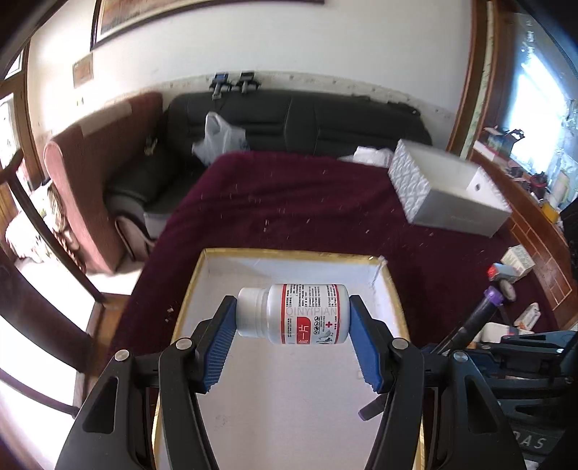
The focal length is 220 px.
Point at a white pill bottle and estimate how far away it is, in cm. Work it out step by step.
Location: (285, 313)
Opposite edges: (292, 283), (292, 344)
Size in pixels = 344 - 283 = 61 px
True size ≈ 3.1 cm
Depth = focal length * true size / size in pixels = 220 * 3.1 / 61 = 11.2 cm
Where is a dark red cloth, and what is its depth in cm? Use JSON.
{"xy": [253, 199], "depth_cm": 38.7}
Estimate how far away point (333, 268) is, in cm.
26.8
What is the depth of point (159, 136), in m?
1.145
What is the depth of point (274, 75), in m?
1.151
